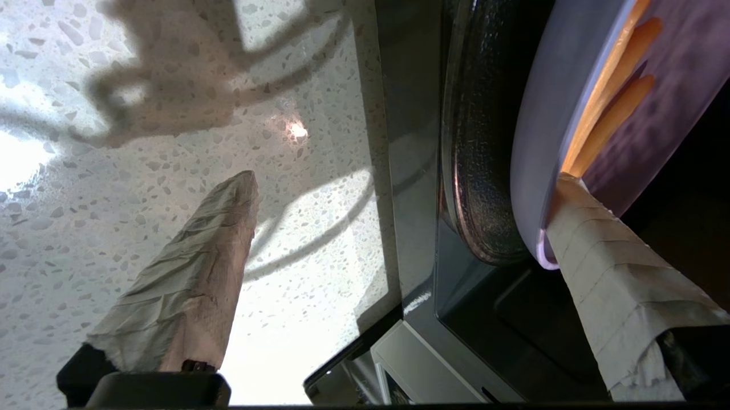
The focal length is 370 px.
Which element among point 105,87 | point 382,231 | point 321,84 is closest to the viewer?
point 105,87

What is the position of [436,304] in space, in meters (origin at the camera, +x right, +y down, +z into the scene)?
(0.040, 0.053, 0.209)

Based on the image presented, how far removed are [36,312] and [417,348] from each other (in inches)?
7.69

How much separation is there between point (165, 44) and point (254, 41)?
28 millimetres

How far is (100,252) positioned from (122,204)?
0.020 meters

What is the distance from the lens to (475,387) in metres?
0.213

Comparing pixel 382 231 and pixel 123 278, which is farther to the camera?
pixel 382 231

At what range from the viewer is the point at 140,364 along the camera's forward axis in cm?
6.6

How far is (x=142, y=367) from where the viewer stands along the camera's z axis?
0.214 ft

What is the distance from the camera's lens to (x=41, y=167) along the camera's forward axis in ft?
0.350

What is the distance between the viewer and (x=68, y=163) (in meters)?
0.110

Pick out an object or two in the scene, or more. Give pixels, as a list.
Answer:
- turntable (485, 148)

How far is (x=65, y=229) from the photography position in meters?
0.119

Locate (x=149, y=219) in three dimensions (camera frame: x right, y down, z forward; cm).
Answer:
(-8.0, 0.3, 13.5)

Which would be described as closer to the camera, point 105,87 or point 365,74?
point 105,87

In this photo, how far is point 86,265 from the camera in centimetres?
13.0

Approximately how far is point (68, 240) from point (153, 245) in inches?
1.05

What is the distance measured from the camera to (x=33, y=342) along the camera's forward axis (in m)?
0.131
